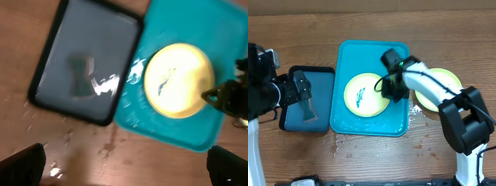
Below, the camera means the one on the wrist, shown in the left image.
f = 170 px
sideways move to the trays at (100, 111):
0.06 m left
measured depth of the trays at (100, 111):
0.40 m
